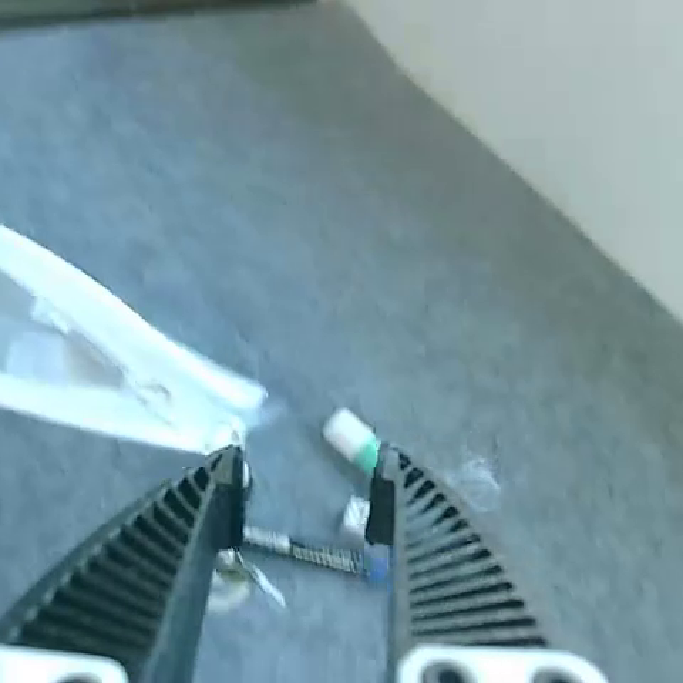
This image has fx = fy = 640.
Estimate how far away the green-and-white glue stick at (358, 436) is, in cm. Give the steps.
Physical span ≈ 2.0 cm
Endpoints: (343, 455), (367, 426)
Span in the image = √((367 − 343)² + (455 − 426)²) = 38 px
Depth = focal length × physical span ÷ span in the image = 640 × 2.0 ÷ 38 = 33.7 cm
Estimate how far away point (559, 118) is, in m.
0.484
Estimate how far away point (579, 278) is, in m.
0.470
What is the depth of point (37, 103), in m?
0.493
